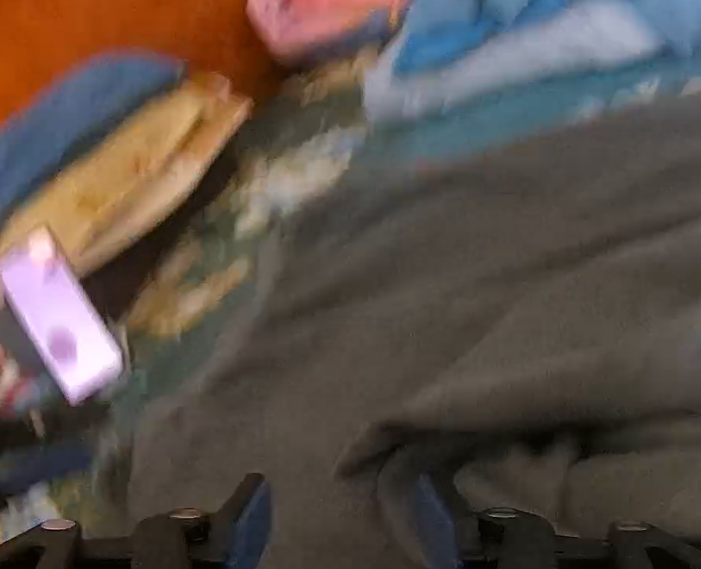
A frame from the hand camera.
Which is more close to camera, point (158, 293) or point (211, 73)?
point (158, 293)
Which is more close to camera, point (62, 45) or point (44, 97)?
point (44, 97)
Which is more close to camera, point (663, 90) or point (676, 187)?
point (676, 187)
Measure the straight-line distance from point (211, 73) to point (44, 97). (Unit: mm) No need to be exact. Digits only.
439
distance from camera to point (233, 380)? (Unit: mm) No need to be exact. Digits only.
361
What's the length of the vector from point (158, 293) to point (676, 187)? (Unit: mm) No need to be exact. Digits only.
558
